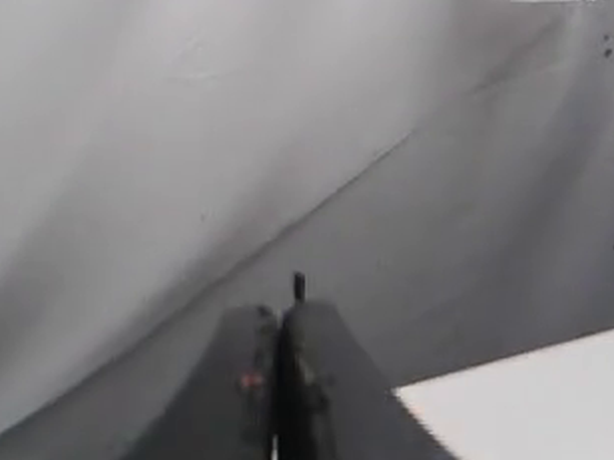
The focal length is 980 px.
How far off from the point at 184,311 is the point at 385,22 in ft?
1.219

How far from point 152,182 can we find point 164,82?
0.102 metres

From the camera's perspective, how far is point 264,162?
3.331 feet

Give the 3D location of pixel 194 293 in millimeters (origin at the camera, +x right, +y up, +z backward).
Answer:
(-119, -67, -1042)

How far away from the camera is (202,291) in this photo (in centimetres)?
104.6

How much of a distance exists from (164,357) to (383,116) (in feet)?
1.149

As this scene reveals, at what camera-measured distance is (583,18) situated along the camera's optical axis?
1.126 metres

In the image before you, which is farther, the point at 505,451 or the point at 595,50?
the point at 595,50

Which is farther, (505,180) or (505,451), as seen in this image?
(505,180)

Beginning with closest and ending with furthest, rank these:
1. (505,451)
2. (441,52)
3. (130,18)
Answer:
(505,451), (130,18), (441,52)

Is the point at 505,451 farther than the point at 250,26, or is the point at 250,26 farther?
the point at 250,26

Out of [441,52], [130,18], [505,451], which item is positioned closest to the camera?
[505,451]

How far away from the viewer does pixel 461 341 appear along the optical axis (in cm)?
123.5

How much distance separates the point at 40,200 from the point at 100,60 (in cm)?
14.5

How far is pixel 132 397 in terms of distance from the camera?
106.0 centimetres

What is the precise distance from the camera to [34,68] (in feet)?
2.864

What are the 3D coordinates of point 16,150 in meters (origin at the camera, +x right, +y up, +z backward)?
(-0.268, 0.073, -0.895)

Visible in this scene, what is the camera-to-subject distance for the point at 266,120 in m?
0.998

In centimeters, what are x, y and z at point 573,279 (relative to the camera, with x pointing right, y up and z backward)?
(33.8, -6.2, -127.7)

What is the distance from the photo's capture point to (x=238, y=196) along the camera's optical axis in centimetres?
101.8

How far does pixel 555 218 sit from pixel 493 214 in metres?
0.095

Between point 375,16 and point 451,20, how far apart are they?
9.4 cm

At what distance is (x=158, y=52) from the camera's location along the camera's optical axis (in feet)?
3.012
